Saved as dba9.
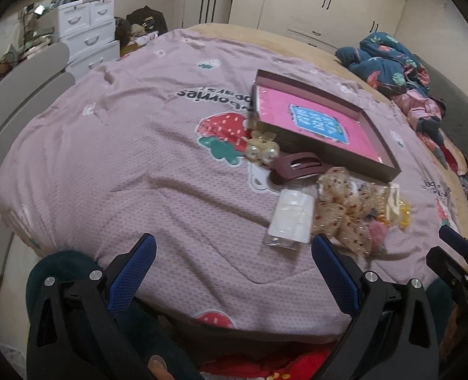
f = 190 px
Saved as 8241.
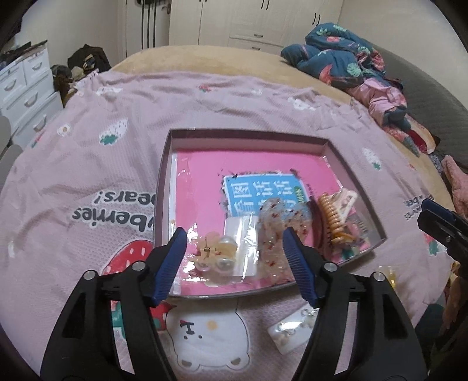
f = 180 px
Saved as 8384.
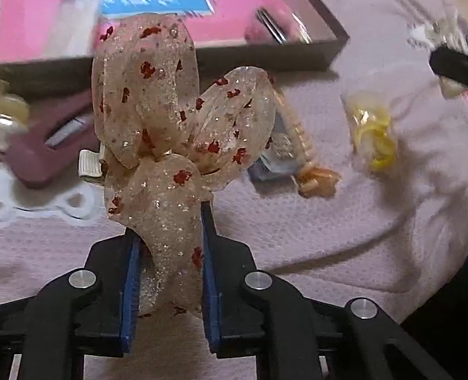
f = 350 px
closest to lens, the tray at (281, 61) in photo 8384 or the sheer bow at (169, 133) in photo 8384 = sheer bow
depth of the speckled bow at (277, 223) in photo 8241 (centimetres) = 17.9
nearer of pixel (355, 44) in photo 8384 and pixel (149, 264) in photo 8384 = pixel (149, 264) in photo 8384
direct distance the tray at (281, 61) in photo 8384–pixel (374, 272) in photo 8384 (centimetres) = 17.5
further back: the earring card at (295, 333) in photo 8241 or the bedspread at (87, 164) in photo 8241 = bedspread
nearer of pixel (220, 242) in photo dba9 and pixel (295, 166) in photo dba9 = pixel (220, 242) in photo dba9
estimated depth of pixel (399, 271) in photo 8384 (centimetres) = 23.9
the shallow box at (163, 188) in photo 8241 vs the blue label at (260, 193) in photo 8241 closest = shallow box
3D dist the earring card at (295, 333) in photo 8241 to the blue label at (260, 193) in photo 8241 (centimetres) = 18.4
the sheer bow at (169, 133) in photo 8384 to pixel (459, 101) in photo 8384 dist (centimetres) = 41.8
